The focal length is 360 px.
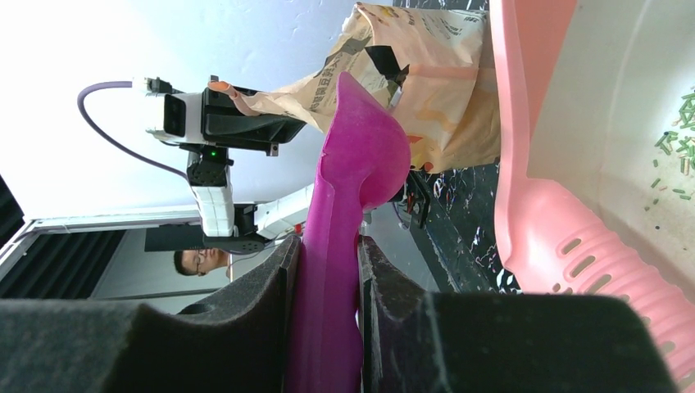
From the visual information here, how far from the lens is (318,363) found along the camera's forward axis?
0.329 ft

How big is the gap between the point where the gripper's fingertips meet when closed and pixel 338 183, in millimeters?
26

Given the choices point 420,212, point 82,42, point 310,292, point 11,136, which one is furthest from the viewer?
point 11,136

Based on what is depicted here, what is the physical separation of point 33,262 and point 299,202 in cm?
321.6

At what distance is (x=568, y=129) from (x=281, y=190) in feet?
2.849

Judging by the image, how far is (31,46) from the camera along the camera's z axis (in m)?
0.726

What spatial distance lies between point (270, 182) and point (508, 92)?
0.876 meters

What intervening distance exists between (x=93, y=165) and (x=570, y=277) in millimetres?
1046

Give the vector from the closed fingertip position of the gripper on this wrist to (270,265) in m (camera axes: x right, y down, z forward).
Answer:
(-0.015, 0.002, -0.044)

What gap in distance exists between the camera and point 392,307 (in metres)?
0.072

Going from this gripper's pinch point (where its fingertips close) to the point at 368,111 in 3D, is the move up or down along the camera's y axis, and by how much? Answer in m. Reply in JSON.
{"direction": "up", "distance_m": 0.063}

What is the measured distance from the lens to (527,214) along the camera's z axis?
8.43 inches

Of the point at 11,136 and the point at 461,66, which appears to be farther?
the point at 11,136

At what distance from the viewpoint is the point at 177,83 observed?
2.662 ft

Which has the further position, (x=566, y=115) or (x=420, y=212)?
(x=420, y=212)

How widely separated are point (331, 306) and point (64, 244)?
3907 millimetres

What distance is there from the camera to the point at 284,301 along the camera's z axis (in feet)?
0.321

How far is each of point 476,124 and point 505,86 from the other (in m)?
0.123

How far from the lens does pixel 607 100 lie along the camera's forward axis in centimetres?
21.7

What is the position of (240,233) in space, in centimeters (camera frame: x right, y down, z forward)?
(-22.1, 6.9, 72.9)

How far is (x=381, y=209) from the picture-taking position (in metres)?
0.931

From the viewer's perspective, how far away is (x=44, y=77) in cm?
76.0

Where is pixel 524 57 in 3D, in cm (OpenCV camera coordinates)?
(9.2, -7.4, 18.3)

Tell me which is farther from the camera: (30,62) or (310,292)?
(30,62)

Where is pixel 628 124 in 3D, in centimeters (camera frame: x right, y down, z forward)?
(17.9, -4.9, 22.4)

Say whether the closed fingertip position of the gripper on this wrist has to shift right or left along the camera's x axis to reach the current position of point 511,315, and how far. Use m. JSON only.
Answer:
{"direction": "right", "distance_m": 0.023}

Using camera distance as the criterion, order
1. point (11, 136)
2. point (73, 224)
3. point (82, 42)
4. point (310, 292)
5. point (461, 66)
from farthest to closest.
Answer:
point (73, 224)
point (11, 136)
point (82, 42)
point (461, 66)
point (310, 292)
